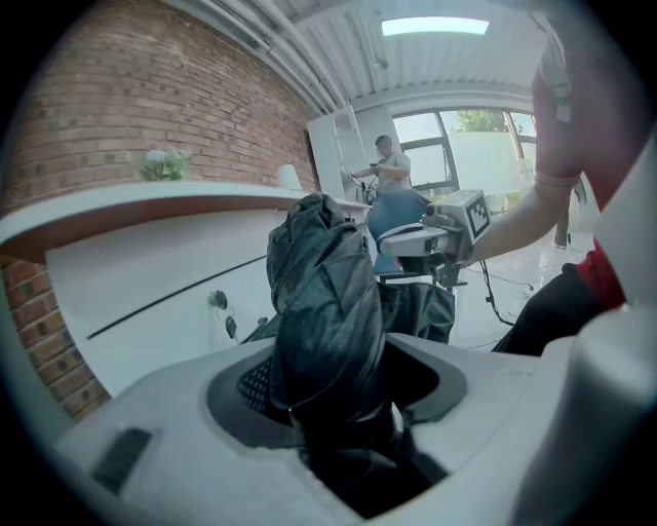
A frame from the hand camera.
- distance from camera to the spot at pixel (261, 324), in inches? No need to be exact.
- roughly 9 inches
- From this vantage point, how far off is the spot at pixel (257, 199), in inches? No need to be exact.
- roughly 7 inches
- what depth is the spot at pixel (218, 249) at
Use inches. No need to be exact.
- roughly 7 inches
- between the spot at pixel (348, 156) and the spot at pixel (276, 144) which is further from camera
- the spot at pixel (348, 156)
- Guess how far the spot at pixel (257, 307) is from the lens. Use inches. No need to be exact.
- roughly 9 inches
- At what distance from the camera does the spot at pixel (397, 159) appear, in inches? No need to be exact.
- roughly 62 inches
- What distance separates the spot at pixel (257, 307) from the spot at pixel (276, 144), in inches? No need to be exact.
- roughly 54 inches
